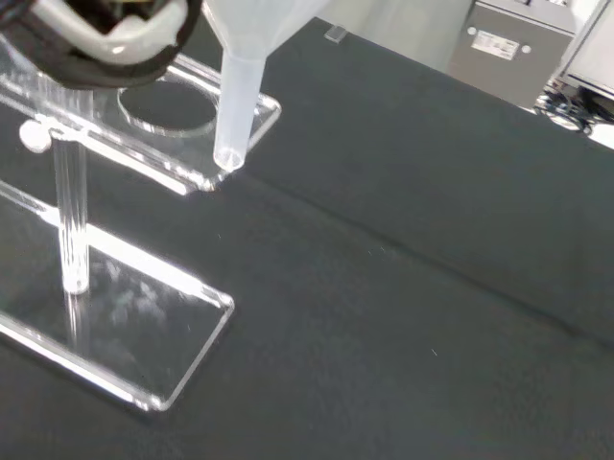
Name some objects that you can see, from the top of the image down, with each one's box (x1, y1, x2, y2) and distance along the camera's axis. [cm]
gray metal box: [448, 0, 576, 107]; 196.3 cm
clear acrylic stand: [0, 46, 234, 410]; 40.1 cm

